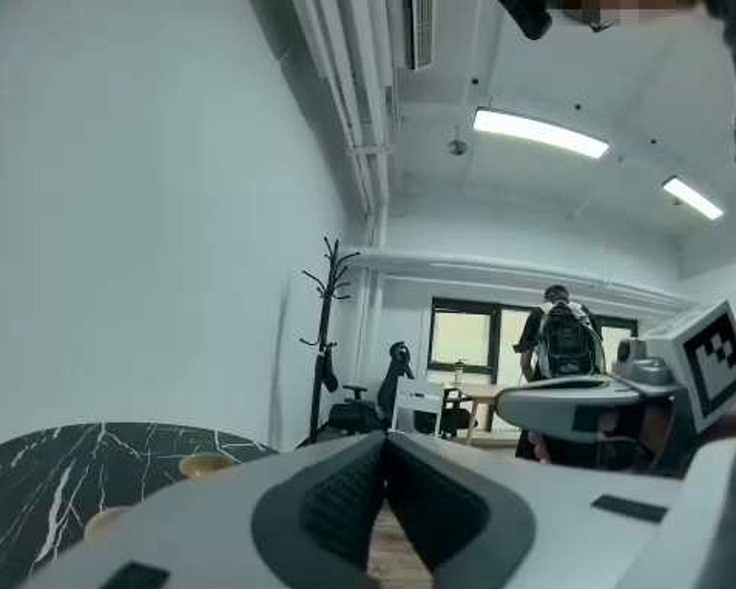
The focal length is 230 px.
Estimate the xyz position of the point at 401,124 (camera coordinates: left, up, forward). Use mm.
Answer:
(-348, 1861, 2256)

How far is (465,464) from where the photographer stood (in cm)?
6.6

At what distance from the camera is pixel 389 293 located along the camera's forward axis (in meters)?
2.774

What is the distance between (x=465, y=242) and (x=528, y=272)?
33.31 inches

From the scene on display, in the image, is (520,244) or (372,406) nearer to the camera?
(372,406)

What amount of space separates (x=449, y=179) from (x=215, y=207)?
2895 millimetres

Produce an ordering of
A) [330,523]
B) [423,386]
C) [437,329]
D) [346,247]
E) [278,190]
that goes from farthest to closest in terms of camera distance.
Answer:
[437,329] → [346,247] → [423,386] → [278,190] → [330,523]

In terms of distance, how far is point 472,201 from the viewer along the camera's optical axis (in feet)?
9.474

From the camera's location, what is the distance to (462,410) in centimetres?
194.1

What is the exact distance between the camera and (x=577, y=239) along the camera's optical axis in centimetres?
270.2

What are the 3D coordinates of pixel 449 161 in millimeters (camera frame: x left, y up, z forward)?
(-986, 1666, 2618)

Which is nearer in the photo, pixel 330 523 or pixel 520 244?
pixel 330 523

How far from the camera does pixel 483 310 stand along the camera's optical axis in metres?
2.858

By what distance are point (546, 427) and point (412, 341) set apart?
8.510ft

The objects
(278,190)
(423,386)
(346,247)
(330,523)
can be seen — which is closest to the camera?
(330,523)

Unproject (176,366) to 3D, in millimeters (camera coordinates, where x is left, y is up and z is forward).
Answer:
(759, -265, 752)

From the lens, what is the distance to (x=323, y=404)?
217.8cm

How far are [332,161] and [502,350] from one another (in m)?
2.992

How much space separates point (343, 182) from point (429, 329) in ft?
6.416

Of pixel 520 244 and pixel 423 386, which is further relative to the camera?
pixel 520 244

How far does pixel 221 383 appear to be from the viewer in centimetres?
98.9

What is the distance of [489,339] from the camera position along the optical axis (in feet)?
9.227

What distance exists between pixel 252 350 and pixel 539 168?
3554mm
